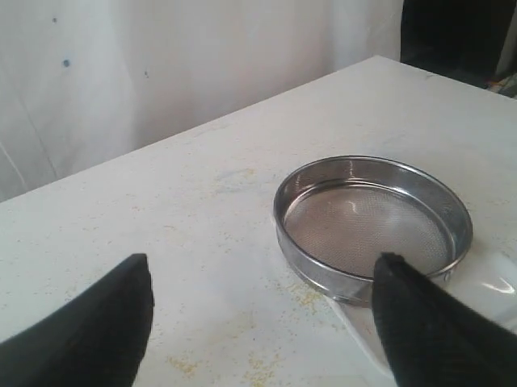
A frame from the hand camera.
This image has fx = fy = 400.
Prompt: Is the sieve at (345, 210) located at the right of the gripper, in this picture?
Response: yes

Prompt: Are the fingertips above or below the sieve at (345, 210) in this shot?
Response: The fingertips appear below the sieve at (345, 210) in the shot.

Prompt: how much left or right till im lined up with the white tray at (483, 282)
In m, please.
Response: Just about 0.228 m right.

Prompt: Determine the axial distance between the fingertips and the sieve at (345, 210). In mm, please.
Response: 362 mm ahead.

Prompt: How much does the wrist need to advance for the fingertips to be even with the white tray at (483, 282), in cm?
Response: About 24.3 cm.

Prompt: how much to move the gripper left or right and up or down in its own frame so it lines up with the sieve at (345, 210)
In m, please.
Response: Move 0.111 m right and 0.149 m down.

